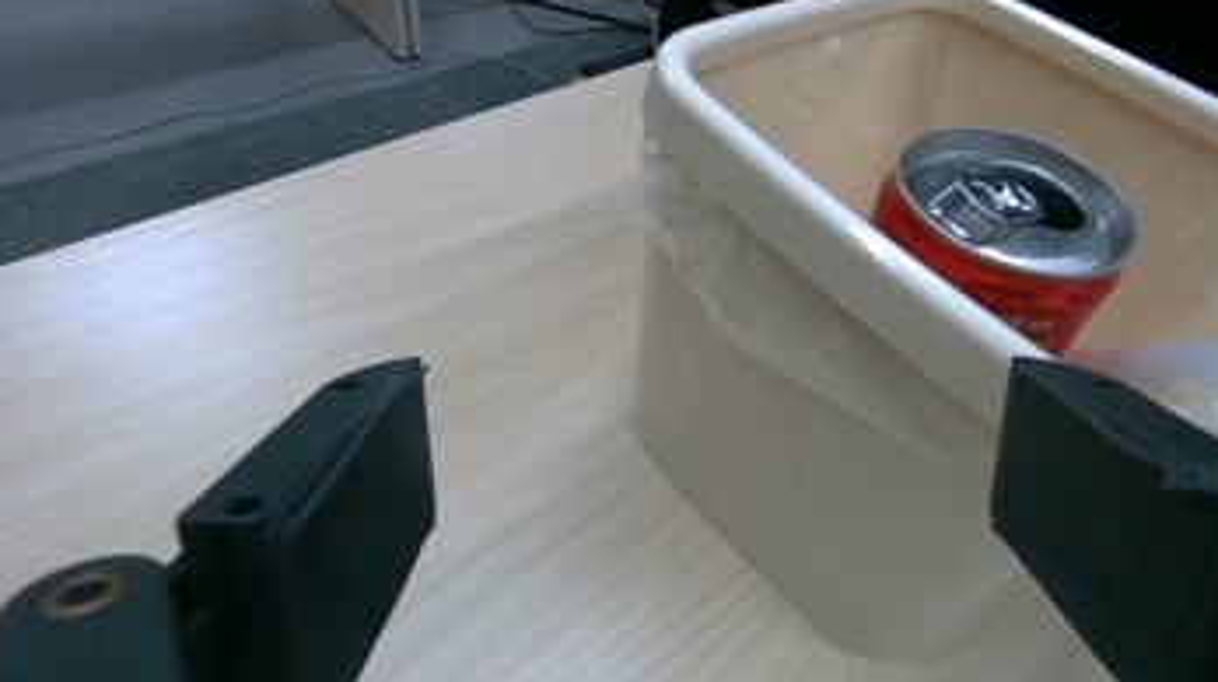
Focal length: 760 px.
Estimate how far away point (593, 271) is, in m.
0.36
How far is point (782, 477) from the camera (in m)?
0.23
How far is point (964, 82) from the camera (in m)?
0.28
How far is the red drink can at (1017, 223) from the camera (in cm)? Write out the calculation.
Physical size ~ 5.4 cm
Edge pixels: (911, 145), (1108, 290)
Size in pixels = sqrt((1108 - 911)**2 + (290 - 145)**2) = 245 px
Distance = focal length * physical size / size in pixels = 760 * 5.4 / 245 = 16.8 cm
